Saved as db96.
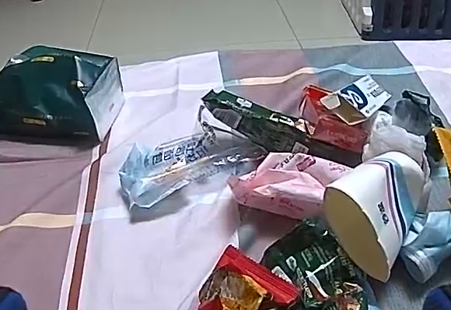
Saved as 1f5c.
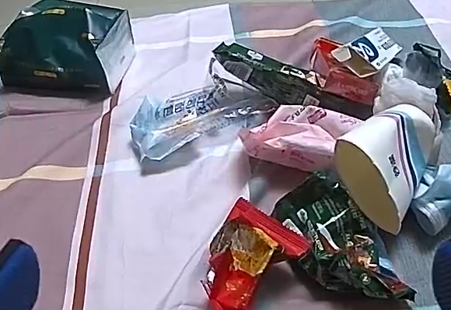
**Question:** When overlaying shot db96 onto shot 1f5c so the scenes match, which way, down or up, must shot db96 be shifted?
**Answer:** up

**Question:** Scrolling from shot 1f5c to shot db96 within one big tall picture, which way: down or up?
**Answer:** up

